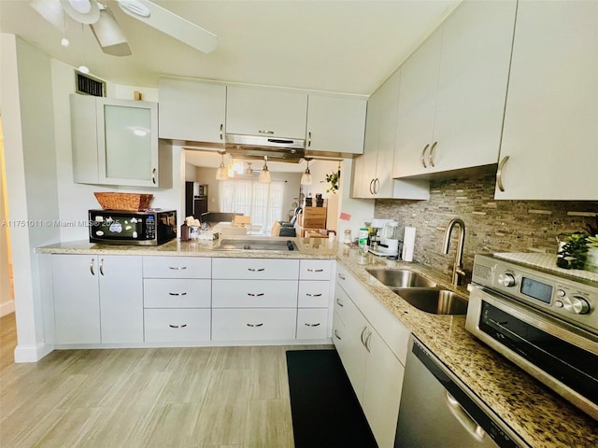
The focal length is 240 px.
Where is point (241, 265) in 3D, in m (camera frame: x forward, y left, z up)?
(2.00, 0.48, -0.35)

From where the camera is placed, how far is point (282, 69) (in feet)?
6.04

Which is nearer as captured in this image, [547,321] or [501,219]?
[547,321]

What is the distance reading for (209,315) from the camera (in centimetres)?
202

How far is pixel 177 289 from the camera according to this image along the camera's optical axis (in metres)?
1.96

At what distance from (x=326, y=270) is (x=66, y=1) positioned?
81.5 inches

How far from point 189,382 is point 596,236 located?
7.21 ft

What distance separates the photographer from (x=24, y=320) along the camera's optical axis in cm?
181

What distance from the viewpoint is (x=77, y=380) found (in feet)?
5.48

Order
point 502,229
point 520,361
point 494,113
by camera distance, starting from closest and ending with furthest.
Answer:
point 520,361 < point 494,113 < point 502,229

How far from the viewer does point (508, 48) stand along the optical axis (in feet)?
2.88

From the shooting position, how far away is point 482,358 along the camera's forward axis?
0.74 metres

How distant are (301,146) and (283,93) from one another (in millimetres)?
474

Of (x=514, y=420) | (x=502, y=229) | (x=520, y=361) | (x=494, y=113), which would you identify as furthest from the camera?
(x=502, y=229)

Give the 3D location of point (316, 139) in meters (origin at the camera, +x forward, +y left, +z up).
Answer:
(2.21, -0.16, 0.77)

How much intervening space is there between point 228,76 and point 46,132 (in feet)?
4.83

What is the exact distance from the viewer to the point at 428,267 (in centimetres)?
178

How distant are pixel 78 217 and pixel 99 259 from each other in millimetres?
582

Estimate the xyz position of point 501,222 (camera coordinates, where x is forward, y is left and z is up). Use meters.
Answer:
(1.25, -1.05, 0.01)

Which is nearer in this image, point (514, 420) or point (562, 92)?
point (514, 420)

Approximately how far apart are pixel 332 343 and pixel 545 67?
7.28 feet

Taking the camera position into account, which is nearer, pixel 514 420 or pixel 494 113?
pixel 514 420

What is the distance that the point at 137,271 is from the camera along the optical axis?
6.27ft
